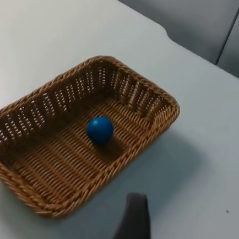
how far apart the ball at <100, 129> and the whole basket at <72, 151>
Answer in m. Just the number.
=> 0.062
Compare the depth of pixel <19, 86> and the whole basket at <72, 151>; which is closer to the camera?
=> whole basket at <72, 151>
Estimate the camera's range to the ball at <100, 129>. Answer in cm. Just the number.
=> 52.1
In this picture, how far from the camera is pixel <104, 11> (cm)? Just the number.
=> 85.4
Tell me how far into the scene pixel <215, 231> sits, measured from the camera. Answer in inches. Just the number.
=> 19.3
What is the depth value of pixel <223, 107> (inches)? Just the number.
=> 26.4
